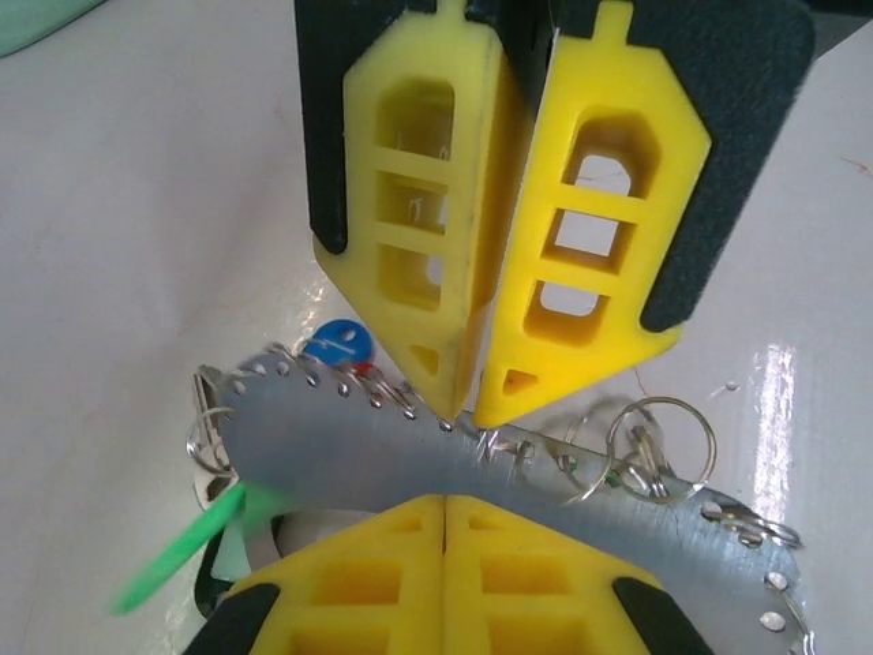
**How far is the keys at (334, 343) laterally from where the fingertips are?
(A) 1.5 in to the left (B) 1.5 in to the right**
A

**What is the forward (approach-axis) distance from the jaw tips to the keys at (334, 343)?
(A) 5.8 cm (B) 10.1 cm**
B

